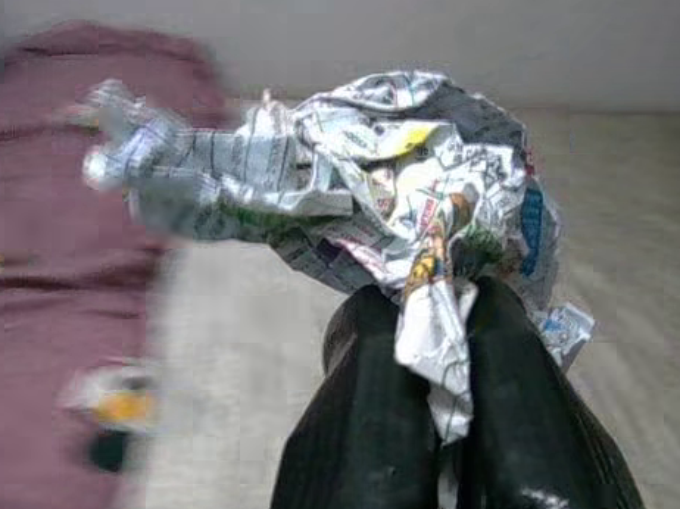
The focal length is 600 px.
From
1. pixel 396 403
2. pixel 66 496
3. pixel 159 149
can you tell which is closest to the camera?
pixel 396 403

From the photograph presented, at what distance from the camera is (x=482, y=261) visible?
0.316 ft

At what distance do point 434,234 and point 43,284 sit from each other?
690 mm

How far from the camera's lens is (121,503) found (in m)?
0.494

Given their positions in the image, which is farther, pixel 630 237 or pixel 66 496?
pixel 630 237

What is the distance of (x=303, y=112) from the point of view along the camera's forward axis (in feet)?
0.336

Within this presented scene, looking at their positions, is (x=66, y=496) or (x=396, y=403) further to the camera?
(x=66, y=496)

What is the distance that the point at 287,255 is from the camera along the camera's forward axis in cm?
10.3

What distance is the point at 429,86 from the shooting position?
108 millimetres

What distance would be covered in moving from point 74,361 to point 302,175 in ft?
1.904

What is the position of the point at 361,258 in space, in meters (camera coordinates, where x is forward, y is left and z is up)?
(0.092, -0.003, -0.001)

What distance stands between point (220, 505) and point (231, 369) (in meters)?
0.161

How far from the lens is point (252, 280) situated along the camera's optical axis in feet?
2.530

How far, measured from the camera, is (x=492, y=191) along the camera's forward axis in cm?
10.0

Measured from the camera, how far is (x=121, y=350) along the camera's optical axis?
62.5cm

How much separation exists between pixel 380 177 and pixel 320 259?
0.056 feet

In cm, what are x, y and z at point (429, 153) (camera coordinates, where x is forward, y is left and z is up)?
(10.3, -1.5, 1.7)

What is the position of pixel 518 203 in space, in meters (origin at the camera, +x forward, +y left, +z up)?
(0.103, -0.031, 0.009)

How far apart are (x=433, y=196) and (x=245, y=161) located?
30 millimetres

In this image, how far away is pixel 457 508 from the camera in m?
0.065

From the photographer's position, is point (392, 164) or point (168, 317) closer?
point (392, 164)

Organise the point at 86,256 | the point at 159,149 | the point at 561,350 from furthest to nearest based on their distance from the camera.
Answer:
the point at 86,256 → the point at 561,350 → the point at 159,149

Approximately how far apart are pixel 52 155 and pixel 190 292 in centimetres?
41.3
